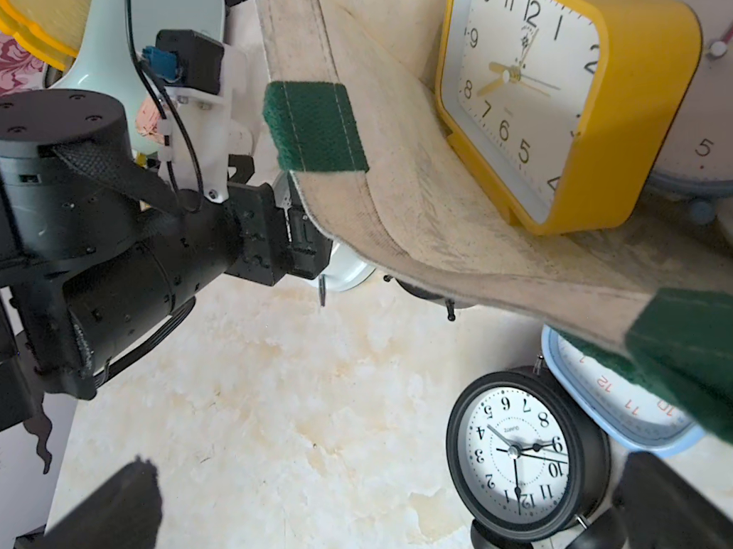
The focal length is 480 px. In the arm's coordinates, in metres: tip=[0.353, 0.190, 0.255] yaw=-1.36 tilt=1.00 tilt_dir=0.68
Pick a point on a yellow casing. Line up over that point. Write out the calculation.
Yellow casing: pixel (646, 24)
Going straight down, the gripper lands at: (631, 448)
Offset right in the picture ≈ 0.057 m
Offset up in the picture ≈ 0.139 m
Picture right, in the arm's axes = (cos(yaw), sin(yaw)) = (cos(-1.36), sin(-1.36)) = (0.209, -0.978)
Picture up, in the arm's axes = (-sin(yaw), cos(yaw)) = (0.978, 0.209)
Move = offset right × picture right + offset up × picture up = 0.057 × (0.209, -0.978) + 0.139 × (0.978, 0.209) = (0.148, -0.027) m
Target = tip + move = (0.353, 0.190) + (0.148, -0.027) = (0.501, 0.163) m
Distance to move = √(0.148² + (-0.027)²) = 0.150 m
Lined up before moving (within 0.02 m)? 0.150 ≥ 0.02, so no
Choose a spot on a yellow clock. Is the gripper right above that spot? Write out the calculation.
Yellow clock: pixel (571, 54)
Going straight down, the gripper lands at: (631, 448)
Offset right in the picture ≈ 0.030 m (measured parallel to the ground, though from here the point appears left of the landing spot)
Offset up in the picture ≈ 0.143 m
Picture right, in the arm's axes = (cos(yaw), sin(yaw)) = (cos(-1.36), sin(-1.36)) = (0.209, -0.978)
Picture up, in the arm's axes = (-sin(yaw), cos(yaw)) = (0.978, 0.209)
Move = offset right × picture right + offset up × picture up = 0.030 × (0.209, -0.978) + 0.143 × (0.978, 0.209) = (0.146, 0.001) m
Target = tip + move = (0.353, 0.190) + (0.146, 0.001) = (0.499, 0.191) m
Distance to move = √(0.146² + 0.001²) = 0.146 m
Lined up (within 0.02 m)? 0.146 ≥ 0.02, so no
